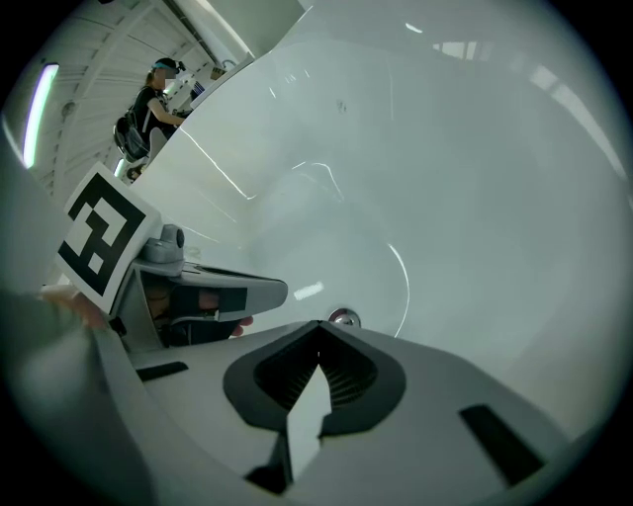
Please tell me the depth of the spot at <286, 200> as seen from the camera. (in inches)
21.0
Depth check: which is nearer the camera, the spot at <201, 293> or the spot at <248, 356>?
spot at <248, 356>
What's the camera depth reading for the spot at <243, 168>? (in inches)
23.3
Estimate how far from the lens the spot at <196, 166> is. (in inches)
18.9
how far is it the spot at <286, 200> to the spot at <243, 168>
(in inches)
11.8
